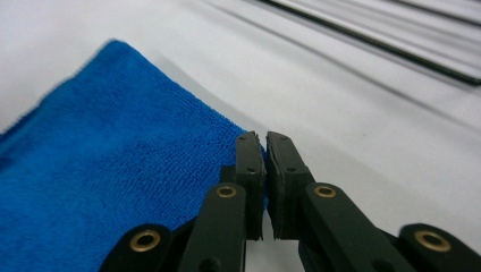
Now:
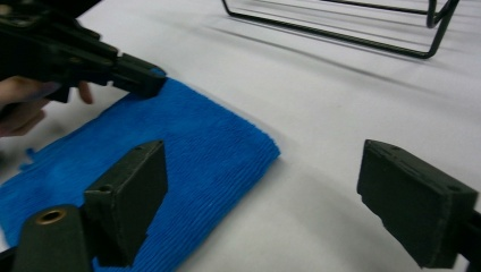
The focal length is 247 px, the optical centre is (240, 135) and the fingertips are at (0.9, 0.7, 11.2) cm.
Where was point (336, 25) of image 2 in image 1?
[364, 23]
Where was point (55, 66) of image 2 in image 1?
out of view
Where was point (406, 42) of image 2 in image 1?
[453, 60]
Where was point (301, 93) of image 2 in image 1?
[317, 109]
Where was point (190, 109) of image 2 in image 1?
[170, 112]
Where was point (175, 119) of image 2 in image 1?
[151, 124]
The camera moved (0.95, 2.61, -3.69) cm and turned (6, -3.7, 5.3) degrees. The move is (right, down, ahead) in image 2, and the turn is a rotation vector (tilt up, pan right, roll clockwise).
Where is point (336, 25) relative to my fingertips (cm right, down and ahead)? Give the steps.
In image 1: (364, 23)
Lens distortion: small
With the camera's turn undone = (364, 23) rotated by (-6, 3.7, -5.3) degrees = (369, 38)
Disparity in x = 369 − 336 = 33 px
Pixels from centre = 369 − 240 = 129 px
Depth = (focal length × move right − pixels from centre × move ahead) / disparity = (247 × 0.95 − 129 × (-3.69)) / 33 = (234.65 − (-476.01)) / 33 = 710.66 / 33 = 21.5 cm
Right of the camera = (x − centre x) × depth / focal length = (336 − 240) × 21.5 / 247 = 8.4 cm
Down from the camera = (y − centre y) × depth / focal length = (25 − 135) × 21.5 / 247 = -9.6 cm
Offset = (right, down, depth) − fingertips = (8.4, -9.6, 21.5) − (0.9, 0.7, 11.2) = (7.5, -10.3, 10.3) cm
Is that point where the fingertips would close? no
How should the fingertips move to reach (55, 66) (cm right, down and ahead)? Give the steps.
In image 1: out of view, so can't triangulate
Depth ≈ 17.2 cm
Right of the camera ≈ -13.0 cm
Down from the camera ≈ -4.9 cm
Offset = (right, down, depth) − fingertips = (-13.0, -4.9, 17.2) − (0.9, 0.7, 11.2) = (-13.9, -5.6, 6.0) cm
Is that point where the fingertips would close? no
